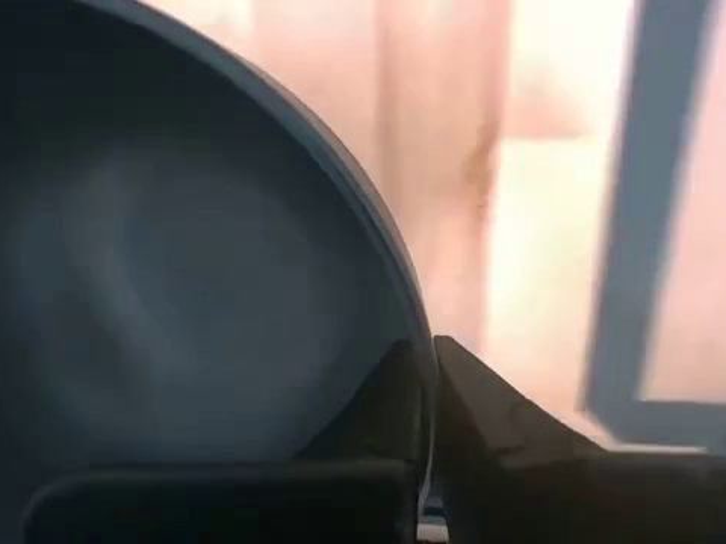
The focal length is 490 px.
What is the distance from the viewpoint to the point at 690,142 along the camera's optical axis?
0.184 meters

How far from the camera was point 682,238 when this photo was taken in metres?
0.199

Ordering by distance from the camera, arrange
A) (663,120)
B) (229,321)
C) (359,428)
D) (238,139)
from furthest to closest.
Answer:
1. (663,120)
2. (229,321)
3. (238,139)
4. (359,428)

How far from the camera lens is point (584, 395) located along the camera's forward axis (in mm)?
235

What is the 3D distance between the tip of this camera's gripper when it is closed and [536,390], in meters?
0.153

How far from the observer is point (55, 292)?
145 millimetres

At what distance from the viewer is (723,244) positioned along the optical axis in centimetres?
19.7

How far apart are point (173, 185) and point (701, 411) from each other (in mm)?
251

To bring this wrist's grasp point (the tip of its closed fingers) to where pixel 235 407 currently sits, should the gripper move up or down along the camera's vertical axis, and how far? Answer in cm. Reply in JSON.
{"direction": "down", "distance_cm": 2.1}

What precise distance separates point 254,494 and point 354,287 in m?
0.098

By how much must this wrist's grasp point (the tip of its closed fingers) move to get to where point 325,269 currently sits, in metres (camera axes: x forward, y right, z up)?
(0.025, -0.023, 0.020)

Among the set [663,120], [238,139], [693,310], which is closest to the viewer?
[238,139]

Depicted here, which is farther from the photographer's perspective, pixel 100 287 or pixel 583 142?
pixel 583 142

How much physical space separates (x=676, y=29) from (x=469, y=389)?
0.169 m

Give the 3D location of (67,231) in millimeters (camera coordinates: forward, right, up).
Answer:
(140, -84, 11)

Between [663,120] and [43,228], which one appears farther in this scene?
[663,120]

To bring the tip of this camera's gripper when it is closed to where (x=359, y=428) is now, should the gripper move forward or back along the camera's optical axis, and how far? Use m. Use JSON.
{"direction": "back", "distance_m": 0.044}

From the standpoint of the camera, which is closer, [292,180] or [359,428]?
[359,428]

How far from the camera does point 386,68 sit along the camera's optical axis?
191 mm

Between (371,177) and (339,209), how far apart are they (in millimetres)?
88

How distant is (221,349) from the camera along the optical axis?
0.148 meters

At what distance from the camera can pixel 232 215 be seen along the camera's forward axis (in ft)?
0.441

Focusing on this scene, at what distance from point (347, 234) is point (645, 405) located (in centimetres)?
19.1

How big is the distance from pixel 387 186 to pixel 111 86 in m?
0.115

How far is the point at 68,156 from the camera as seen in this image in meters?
0.130

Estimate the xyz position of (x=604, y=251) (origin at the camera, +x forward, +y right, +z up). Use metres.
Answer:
(0.206, 0.103, 0.009)

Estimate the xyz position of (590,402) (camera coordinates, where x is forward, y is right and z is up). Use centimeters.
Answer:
(23.6, 11.2, -6.4)
